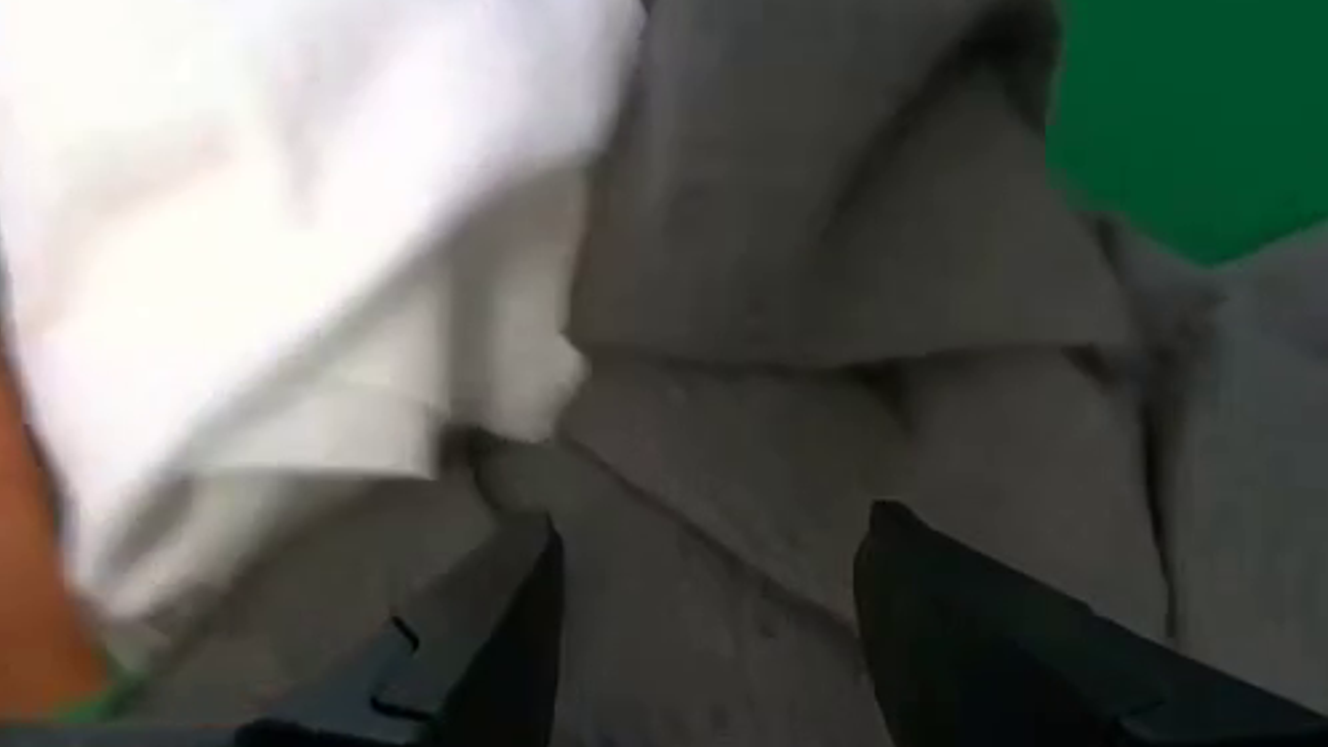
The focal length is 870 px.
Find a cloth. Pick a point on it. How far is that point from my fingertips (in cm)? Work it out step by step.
Where the fingertips would meet: at (707, 552), depth ≈ 11.0 cm
Cloth: at (284, 97), depth ≈ 11.8 cm
Forward = object depth − fingertip depth = 11.8 − 11.0 = 0.8 cm
Right of the fingertips ≈ -5.7 cm
Down from the fingertips ≈ -6.1 cm
Total distance = √(forward² + right² + down²) = √(0.8² + (-5.7)² + (-6.1)²) = 8.4 cm
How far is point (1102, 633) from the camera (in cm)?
7.1
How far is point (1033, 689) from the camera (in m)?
0.066
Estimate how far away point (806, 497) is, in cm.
15.4
